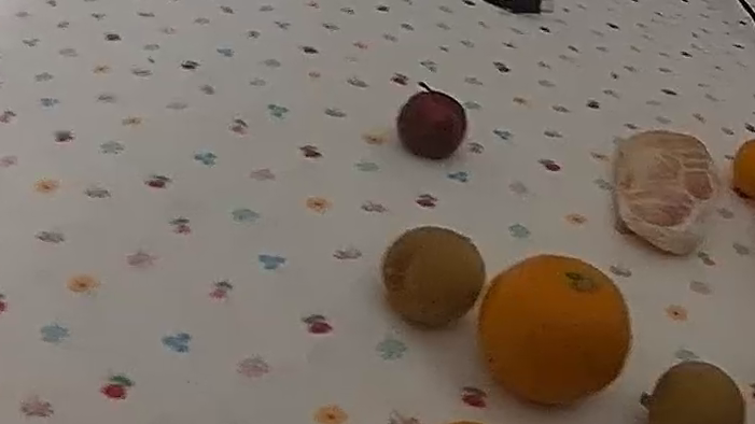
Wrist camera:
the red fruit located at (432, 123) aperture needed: 2.5 centimeters
